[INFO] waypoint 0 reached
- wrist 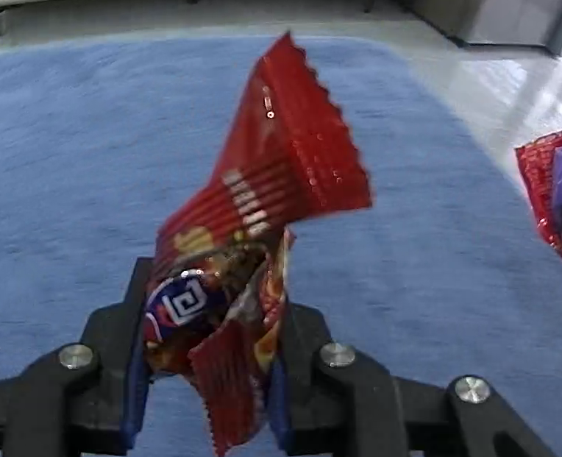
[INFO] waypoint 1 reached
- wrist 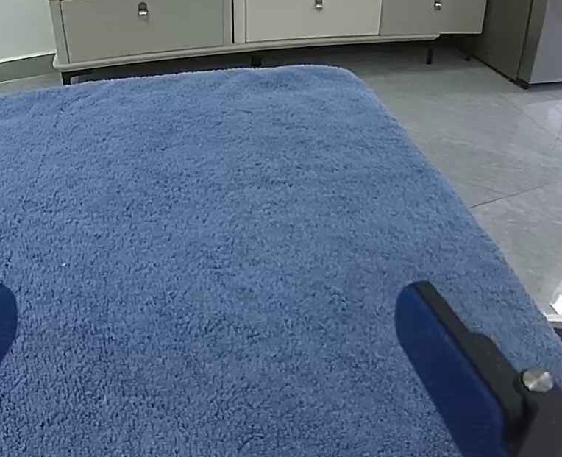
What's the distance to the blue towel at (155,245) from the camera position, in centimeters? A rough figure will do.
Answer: 30
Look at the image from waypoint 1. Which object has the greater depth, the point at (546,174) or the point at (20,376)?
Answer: point at (546,174)
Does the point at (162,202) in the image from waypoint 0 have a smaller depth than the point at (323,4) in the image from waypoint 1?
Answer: Yes
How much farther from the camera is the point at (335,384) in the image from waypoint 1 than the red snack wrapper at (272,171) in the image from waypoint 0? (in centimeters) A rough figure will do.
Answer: 15
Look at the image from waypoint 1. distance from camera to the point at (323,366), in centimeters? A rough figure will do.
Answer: 24
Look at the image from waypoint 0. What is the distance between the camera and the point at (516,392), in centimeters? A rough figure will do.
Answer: 24
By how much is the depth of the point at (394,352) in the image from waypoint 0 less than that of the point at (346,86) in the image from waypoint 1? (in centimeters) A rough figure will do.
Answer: 22
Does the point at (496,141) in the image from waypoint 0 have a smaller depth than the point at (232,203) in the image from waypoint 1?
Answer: No
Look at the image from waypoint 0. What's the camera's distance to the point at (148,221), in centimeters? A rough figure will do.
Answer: 27
